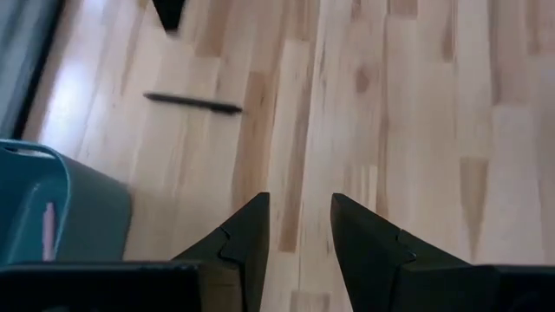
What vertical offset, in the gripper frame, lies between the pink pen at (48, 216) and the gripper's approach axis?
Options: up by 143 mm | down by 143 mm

down by 143 mm

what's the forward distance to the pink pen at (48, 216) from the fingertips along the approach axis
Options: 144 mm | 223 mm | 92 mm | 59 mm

223 mm

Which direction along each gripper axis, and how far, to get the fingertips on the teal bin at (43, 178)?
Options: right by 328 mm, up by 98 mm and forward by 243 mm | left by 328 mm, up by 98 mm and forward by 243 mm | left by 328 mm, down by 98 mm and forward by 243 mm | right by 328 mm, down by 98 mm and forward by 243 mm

left by 328 mm, down by 98 mm and forward by 243 mm

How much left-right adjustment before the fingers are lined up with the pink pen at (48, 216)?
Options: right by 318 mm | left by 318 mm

left by 318 mm

